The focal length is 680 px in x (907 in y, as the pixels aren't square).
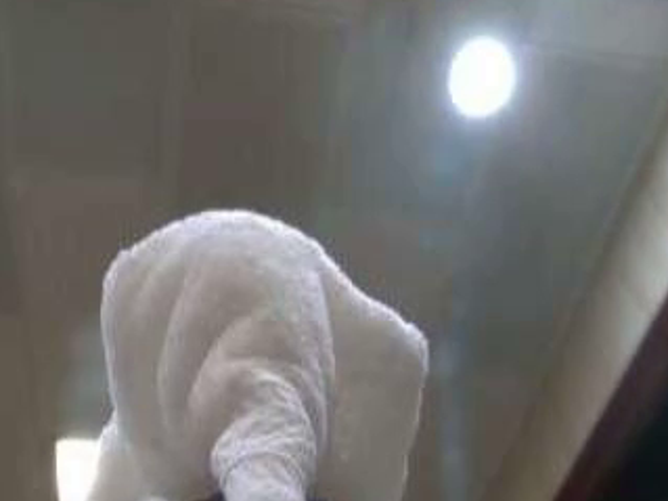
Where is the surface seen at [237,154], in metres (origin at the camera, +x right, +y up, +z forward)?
(-0.166, 0.125, 1.169)

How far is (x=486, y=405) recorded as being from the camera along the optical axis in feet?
5.039

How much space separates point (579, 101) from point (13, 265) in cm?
102.6

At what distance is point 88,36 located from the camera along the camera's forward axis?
103.9cm

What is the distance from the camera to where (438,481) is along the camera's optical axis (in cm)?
163.4

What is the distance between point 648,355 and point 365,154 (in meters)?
0.537

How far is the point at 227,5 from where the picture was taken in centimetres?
105.2

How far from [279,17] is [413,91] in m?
0.246

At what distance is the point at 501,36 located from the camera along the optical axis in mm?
1152

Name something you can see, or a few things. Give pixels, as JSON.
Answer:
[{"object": "towel", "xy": [260, 351]}]

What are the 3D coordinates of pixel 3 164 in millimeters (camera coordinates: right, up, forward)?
(-570, 114, 1111)

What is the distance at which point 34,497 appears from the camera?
1506mm

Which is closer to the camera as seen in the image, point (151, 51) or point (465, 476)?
point (151, 51)

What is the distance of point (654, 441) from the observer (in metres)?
1.251

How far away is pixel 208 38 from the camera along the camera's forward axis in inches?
42.11

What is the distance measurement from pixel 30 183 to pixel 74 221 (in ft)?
0.303

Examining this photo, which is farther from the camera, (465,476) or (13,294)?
(465,476)
